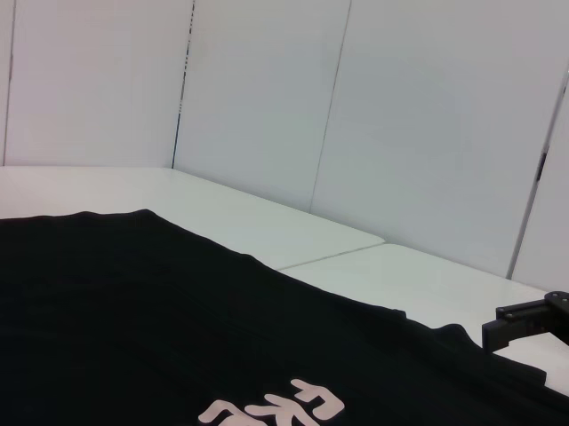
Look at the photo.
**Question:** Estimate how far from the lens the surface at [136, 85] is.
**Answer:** ~41.1 inches

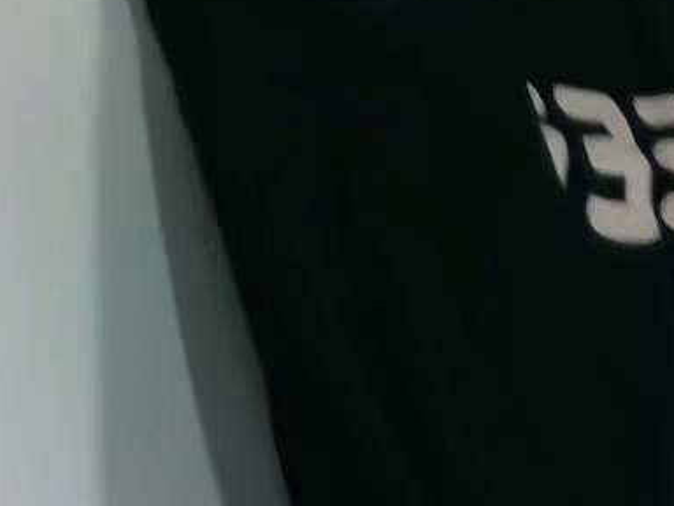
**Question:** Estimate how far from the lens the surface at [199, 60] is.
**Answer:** ~9.6 inches

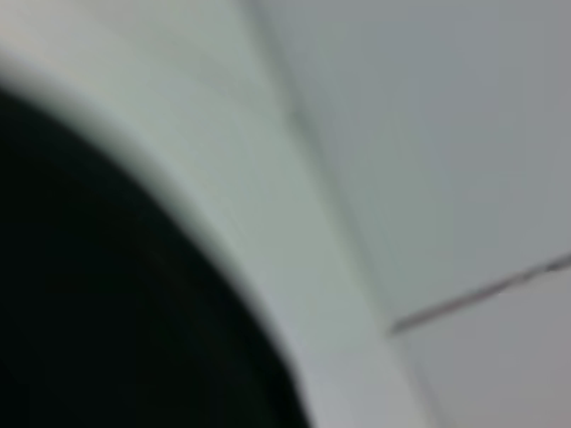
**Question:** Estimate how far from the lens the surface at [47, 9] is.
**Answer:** ~15.4 inches

